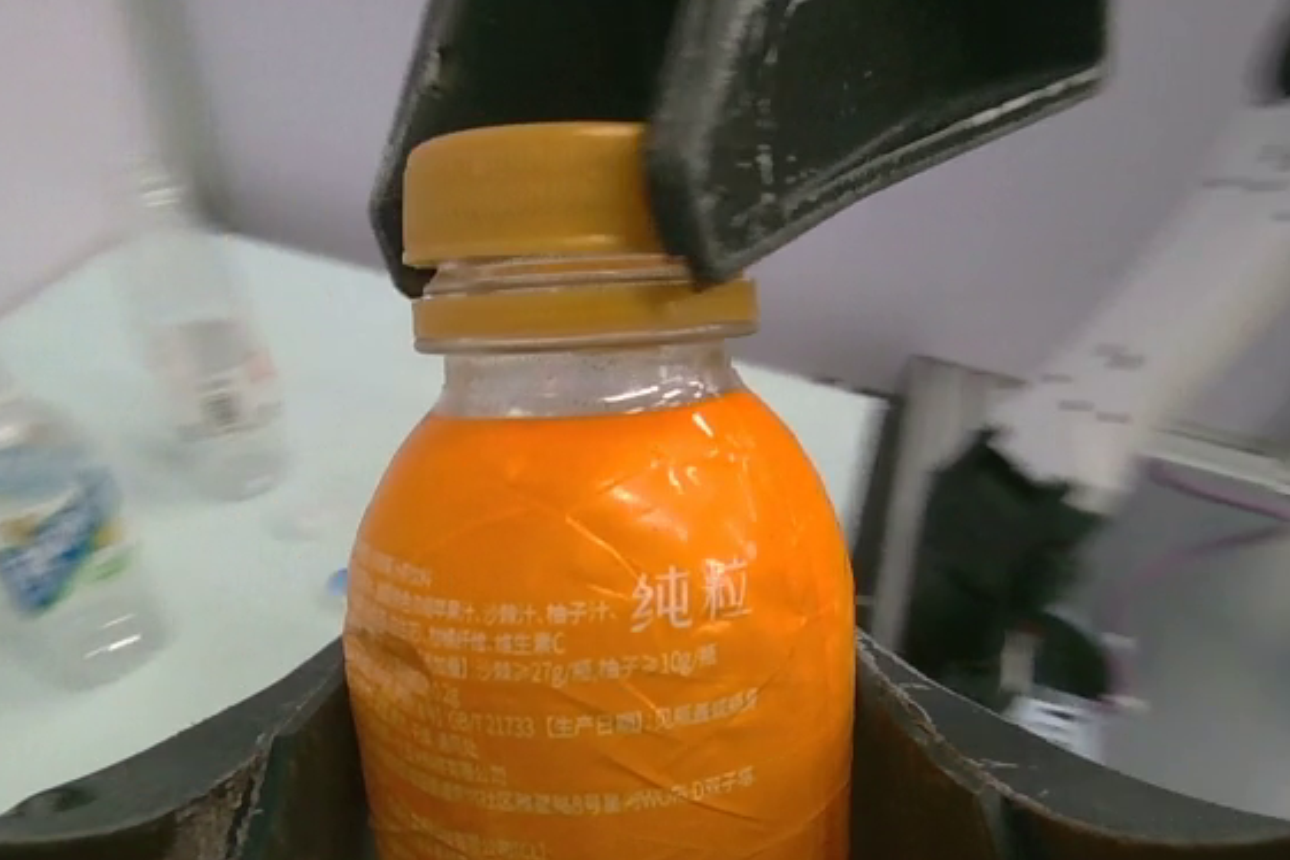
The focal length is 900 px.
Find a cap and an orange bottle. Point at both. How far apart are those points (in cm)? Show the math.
Cap: pixel (525, 189), depth ≈ 9.5 cm
Orange bottle: pixel (601, 626), depth ≈ 9.3 cm
Offset in the image plane ≈ 4.7 cm
Depth offset = 9.5 − 9.3 = 0.2 cm
Distance = √(offset in the image plane² + depth offset²) = √(4.7² + 0.2²) = 4.7 cm
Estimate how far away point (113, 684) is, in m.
0.503
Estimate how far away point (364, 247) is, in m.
0.899
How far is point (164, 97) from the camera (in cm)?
83.6
